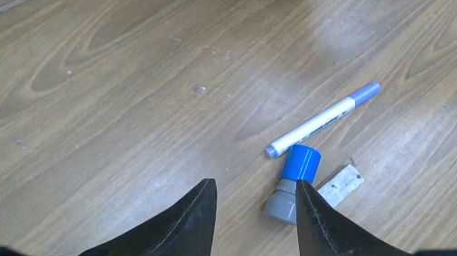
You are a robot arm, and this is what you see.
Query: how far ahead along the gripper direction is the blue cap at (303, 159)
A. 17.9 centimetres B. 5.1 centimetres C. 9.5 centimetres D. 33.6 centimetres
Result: C. 9.5 centimetres
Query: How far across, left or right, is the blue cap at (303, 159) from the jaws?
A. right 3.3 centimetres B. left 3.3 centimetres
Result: A. right 3.3 centimetres
